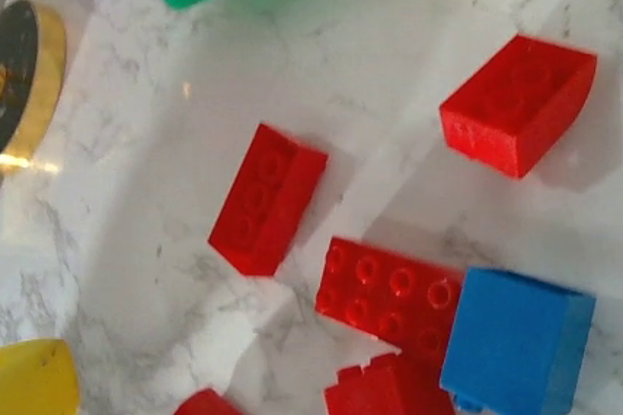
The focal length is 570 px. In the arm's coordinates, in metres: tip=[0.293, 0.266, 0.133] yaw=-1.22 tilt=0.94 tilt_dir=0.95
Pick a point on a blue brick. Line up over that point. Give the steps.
Blue brick: at (518, 348)
Spot straight below the gripper: (551, 355)
Gap right in the picture ≈ -0.009 m
Gap up in the picture ≈ 0.001 m
Picture right, in the arm's axes = (cos(yaw), sin(yaw)) = (cos(-1.22), sin(-1.22)) = (0.344, -0.939)
Picture up, in the arm's axes = (-sin(yaw), cos(yaw)) = (0.939, 0.344)
Move = gap right × picture right + gap up × picture up = -0.009 × (0.344, -0.939) + 0.001 × (0.939, 0.344) = (-0.002, 0.009) m
New position = tip + move = (0.293, 0.266) + (-0.002, 0.009) = (0.291, 0.275) m
Length of the move = √((-0.002)² + 0.009²) = 0.009 m
Already lined up (within 0.02 m)? 0.009 < 0.02, so yes
